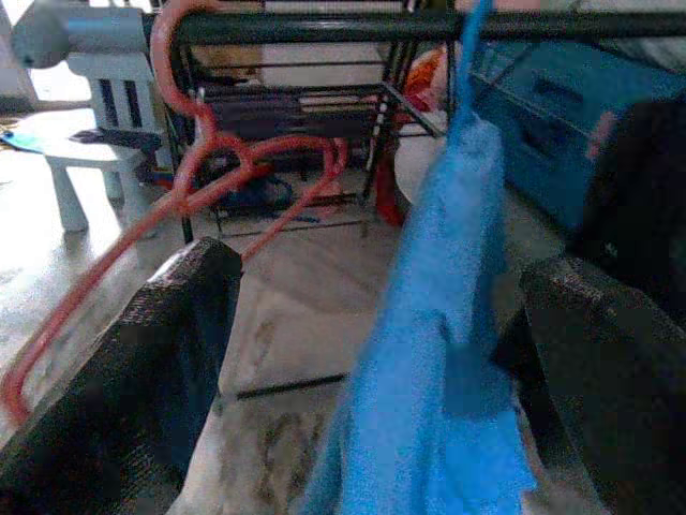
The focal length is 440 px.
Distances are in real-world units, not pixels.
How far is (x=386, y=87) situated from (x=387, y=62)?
0.217 feet

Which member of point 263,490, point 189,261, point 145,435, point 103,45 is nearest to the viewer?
point 145,435

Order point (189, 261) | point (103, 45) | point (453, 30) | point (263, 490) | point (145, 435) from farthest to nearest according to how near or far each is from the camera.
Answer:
point (263, 490) → point (453, 30) → point (103, 45) → point (189, 261) → point (145, 435)

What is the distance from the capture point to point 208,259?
0.09 m

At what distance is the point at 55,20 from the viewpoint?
19.8cm

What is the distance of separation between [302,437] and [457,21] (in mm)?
870

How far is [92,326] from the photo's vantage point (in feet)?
3.65

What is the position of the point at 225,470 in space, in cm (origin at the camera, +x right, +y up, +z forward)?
(-23.8, -43.3, 86.5)

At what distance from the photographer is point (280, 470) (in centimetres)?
87.3

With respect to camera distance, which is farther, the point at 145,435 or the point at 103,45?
the point at 103,45

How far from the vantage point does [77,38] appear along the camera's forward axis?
0.20m

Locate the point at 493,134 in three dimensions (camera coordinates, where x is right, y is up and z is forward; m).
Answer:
(0.105, 0.083, 0.305)

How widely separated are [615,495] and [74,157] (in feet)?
4.98

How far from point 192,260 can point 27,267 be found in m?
1.50

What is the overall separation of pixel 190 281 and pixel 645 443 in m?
0.08

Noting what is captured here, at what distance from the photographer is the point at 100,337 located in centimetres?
6.4

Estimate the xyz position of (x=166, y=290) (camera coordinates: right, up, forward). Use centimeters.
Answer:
(-3.0, -0.6, 7.3)

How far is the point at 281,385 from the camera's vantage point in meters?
1.00

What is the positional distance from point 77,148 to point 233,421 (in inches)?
38.43

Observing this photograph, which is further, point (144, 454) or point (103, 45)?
point (103, 45)

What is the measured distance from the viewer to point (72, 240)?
1383 mm

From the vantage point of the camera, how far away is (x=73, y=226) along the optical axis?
4.601 feet

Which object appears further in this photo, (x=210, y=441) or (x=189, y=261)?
(x=210, y=441)
